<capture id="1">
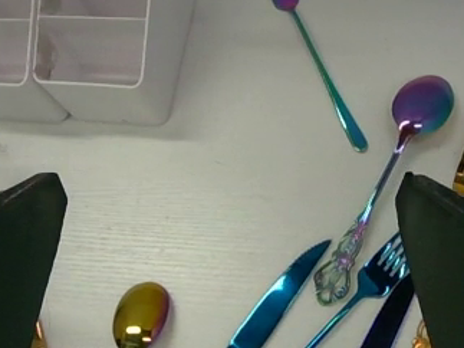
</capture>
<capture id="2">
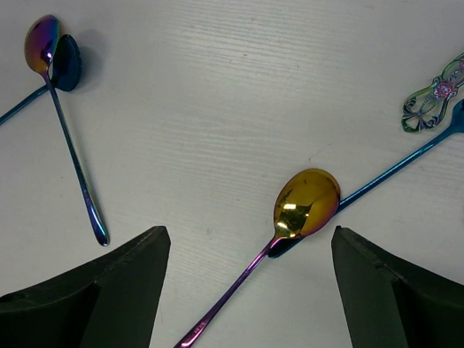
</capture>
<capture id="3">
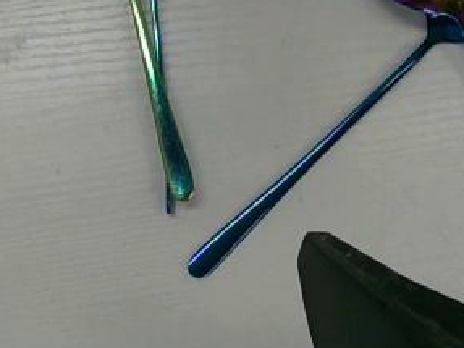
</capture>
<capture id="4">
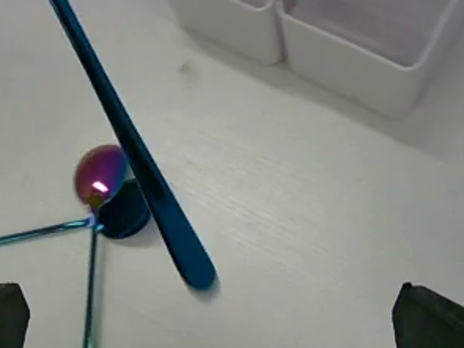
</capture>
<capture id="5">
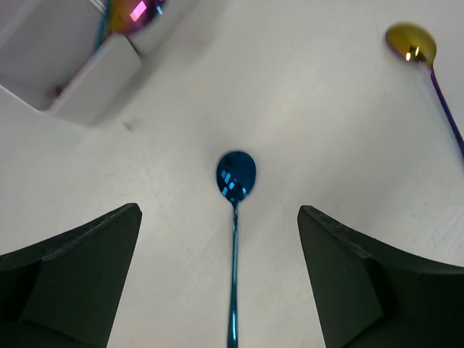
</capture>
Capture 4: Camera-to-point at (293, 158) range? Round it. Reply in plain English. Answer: Maybe 42 cm.
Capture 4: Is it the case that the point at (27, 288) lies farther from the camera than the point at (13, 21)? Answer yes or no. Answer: No
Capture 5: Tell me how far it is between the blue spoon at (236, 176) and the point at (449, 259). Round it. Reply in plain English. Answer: About 24 cm, straight-line.
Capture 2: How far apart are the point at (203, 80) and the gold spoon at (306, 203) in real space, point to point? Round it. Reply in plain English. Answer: Approximately 12 cm.
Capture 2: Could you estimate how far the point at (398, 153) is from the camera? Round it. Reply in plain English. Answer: The depth is 23 cm.
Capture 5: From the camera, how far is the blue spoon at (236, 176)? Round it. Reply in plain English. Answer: 27 cm or so.
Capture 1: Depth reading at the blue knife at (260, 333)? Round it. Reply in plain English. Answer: The depth is 41 cm.
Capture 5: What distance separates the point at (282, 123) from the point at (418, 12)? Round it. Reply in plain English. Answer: It comes to 18 cm.
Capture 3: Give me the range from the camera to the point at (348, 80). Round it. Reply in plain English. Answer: Looks like 30 cm.
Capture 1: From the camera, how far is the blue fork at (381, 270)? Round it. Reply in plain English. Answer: I'd say 41 cm.
